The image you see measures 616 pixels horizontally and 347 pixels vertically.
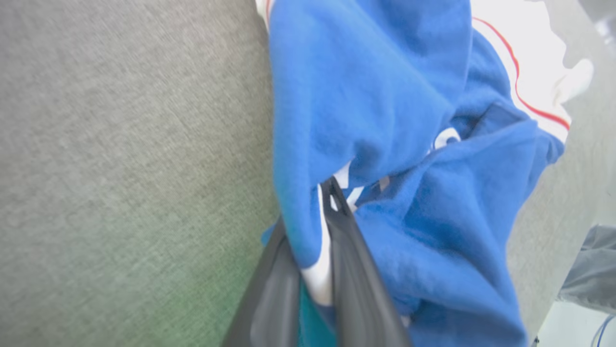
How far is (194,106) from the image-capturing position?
102 mm

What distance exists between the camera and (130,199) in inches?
3.47

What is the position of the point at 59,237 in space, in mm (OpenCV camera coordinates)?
(-90, 27, 79)

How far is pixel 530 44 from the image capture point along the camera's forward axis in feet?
0.570

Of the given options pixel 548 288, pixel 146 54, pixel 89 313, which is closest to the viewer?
pixel 89 313

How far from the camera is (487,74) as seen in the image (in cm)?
15.0

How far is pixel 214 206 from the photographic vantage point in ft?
0.318

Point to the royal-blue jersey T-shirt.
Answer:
(385, 96)

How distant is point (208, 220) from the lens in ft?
0.313

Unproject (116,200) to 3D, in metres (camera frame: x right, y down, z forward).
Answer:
(-0.073, 0.014, 0.087)

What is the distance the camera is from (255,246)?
0.098m

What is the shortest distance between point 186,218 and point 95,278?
3.7 cm

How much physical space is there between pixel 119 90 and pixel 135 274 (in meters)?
0.074

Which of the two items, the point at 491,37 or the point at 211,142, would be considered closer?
the point at 211,142

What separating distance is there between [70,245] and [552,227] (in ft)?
0.940

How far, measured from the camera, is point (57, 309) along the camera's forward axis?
0.075 m

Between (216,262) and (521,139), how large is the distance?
6.66 inches

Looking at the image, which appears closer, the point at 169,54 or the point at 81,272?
the point at 81,272
